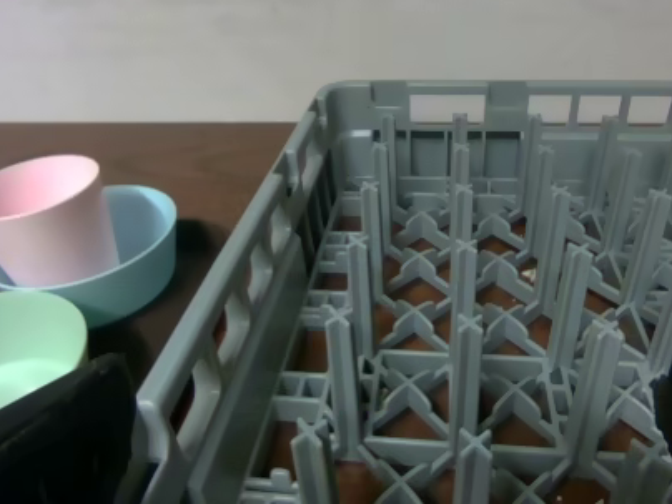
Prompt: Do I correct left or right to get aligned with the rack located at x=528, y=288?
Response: Right

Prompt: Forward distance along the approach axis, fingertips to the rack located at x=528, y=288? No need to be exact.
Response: Approximately 0.22 m

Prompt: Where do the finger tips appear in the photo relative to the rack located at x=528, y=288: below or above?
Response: Below

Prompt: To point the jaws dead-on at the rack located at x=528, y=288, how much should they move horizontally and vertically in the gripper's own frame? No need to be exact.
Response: Right: 0.09 m and down: 0.12 m

